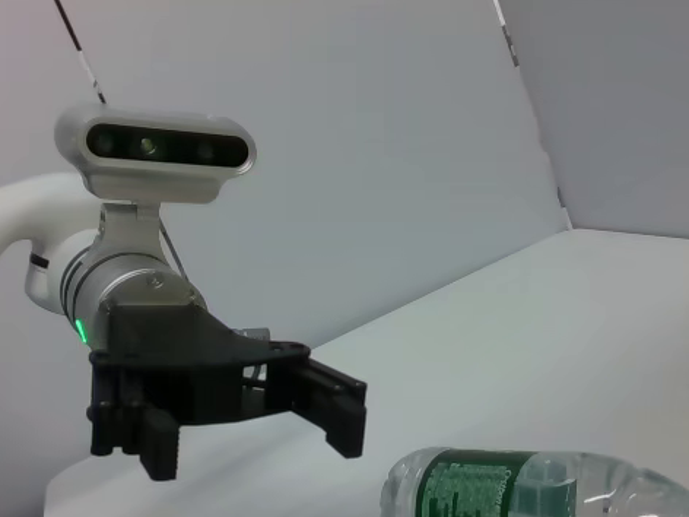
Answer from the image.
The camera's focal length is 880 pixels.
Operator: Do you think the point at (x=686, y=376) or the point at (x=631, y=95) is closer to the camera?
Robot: The point at (x=686, y=376)
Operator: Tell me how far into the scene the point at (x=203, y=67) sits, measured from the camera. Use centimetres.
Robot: 84.5 centimetres
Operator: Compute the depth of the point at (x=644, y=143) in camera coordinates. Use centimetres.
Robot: 79.3 centimetres
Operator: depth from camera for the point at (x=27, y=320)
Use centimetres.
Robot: 82.7 centimetres
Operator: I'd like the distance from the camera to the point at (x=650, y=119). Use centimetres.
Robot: 77.0 centimetres
